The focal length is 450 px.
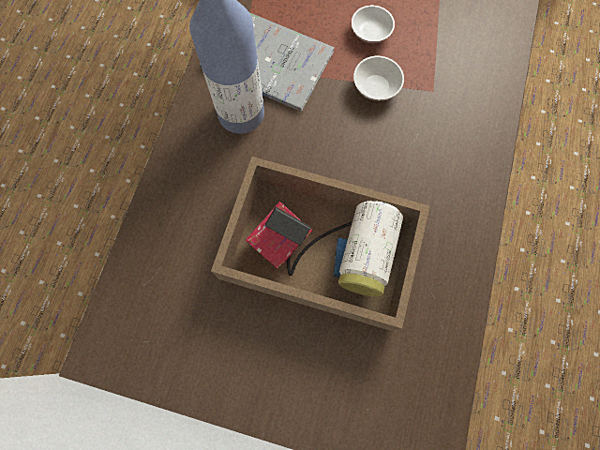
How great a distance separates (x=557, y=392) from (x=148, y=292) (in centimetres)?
152.5

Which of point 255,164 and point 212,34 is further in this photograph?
point 255,164

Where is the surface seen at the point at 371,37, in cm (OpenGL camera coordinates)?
(14.3, 37.4, -88.7)

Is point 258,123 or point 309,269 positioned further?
point 258,123

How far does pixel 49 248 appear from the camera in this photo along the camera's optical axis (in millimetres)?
1722

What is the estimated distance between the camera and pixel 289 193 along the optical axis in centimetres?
79.4

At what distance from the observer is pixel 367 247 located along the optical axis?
668 millimetres

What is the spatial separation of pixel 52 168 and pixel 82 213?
0.794ft

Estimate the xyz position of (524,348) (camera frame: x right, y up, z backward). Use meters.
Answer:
(0.823, -0.452, -1.634)

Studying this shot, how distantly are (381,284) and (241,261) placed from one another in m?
0.242

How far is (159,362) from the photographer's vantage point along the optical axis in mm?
715

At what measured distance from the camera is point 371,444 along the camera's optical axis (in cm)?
68.4

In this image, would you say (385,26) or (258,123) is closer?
(258,123)

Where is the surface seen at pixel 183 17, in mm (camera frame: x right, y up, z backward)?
(-531, 944, -2026)

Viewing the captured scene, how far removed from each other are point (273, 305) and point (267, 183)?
0.708ft

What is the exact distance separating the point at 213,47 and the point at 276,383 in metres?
0.510

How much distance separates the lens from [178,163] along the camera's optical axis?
0.812 m

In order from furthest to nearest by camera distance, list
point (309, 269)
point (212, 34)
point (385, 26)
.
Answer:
point (385, 26), point (309, 269), point (212, 34)

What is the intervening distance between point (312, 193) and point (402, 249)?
0.183 metres

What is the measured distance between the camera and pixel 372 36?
887mm

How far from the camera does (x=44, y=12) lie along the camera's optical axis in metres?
2.026

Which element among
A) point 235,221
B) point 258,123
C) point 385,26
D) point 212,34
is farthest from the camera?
point 385,26

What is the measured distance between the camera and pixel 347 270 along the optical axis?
671 mm
